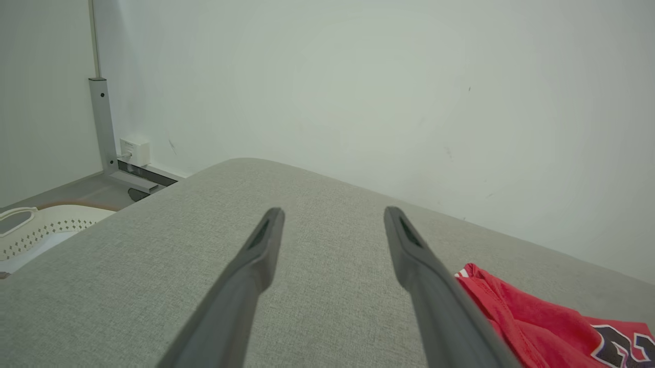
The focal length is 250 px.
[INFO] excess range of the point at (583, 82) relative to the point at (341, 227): 220 millimeters
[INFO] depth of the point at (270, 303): 231 millimeters
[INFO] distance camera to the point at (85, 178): 787 millimeters
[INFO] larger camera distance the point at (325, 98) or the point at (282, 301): the point at (325, 98)
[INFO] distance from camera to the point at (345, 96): 704 millimeters
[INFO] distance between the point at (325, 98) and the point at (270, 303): 619 millimeters
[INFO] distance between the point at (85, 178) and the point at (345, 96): 880 millimeters
